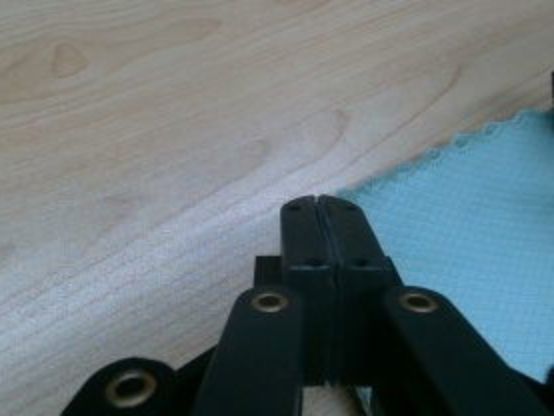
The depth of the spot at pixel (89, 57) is 15.0 cm.
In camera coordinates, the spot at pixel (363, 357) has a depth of 7.8 cm.
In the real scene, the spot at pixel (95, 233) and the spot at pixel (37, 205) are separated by 1.9 cm, point to point.
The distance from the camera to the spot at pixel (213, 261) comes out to 12.6 cm.
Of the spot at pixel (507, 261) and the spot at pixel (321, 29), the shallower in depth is the spot at pixel (507, 261).
